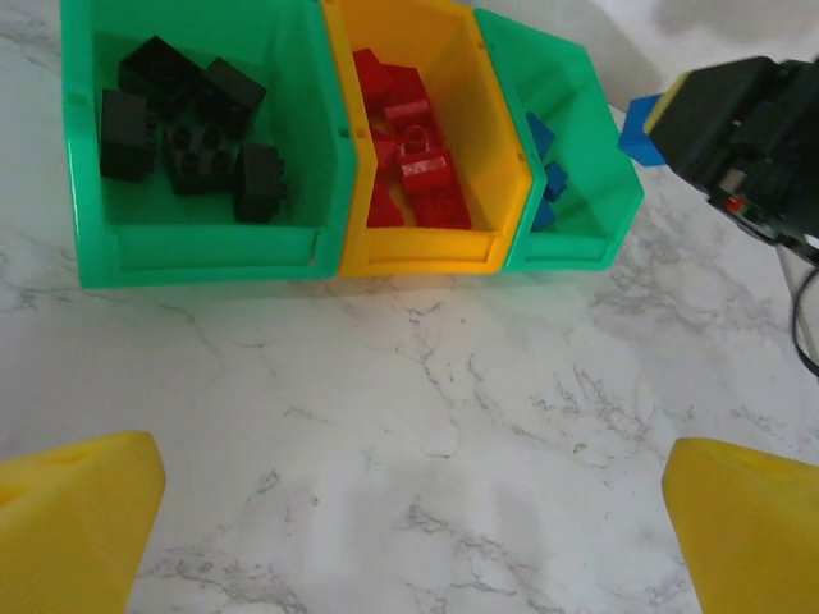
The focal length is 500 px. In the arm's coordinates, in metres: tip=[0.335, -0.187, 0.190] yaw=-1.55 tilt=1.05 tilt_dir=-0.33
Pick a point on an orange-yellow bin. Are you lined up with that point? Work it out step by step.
Orange-yellow bin: pixel (428, 35)
Going straight down, the gripper lands at: (217, 501)
Error right in the picture: about 0.076 m
Error up in the picture: about 0.301 m
Picture right, in the arm's axes = (cos(yaw), sin(yaw)) = (cos(-1.55), sin(-1.55)) = (0.021, -1.000)
Picture up, in the arm's axes = (-sin(yaw), cos(yaw)) = (1.000, 0.021)
Move = error right * picture right + error up * picture up = 0.076 * (0.021, -1.000) + 0.301 * (1.000, 0.021) = (0.303, -0.070) m
Goal = tip + move = (0.335, -0.187) + (0.303, -0.070) = (0.638, -0.257) m
Distance to move = sqrt(0.303^2 + (-0.070)^2) = 0.311 m
Lined up (within 0.02 m)? 0.311 >= 0.02, so no
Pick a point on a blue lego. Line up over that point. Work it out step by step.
Blue lego: pixel (635, 141)
Going straight down, the gripper lands at: (217, 501)
Error right in the picture: about 0.163 m
Error up in the picture: about 0.187 m
Picture right, in the arm's axes = (cos(yaw), sin(yaw)) = (cos(-1.55), sin(-1.55)) = (0.021, -1.000)
Picture up, in the arm's axes = (-sin(yaw), cos(yaw)) = (1.000, 0.021)
Move = error right * picture right + error up * picture up = 0.163 * (0.021, -1.000) + 0.187 * (1.000, 0.021) = (0.190, -0.159) m
Goal = tip + move = (0.335, -0.187) + (0.190, -0.159) = (0.525, -0.346) m
Distance to move = sqrt(0.190^2 + (-0.159)^2) = 0.248 m
Lined up already (within 0.02 m)? 0.248 >= 0.02, so no
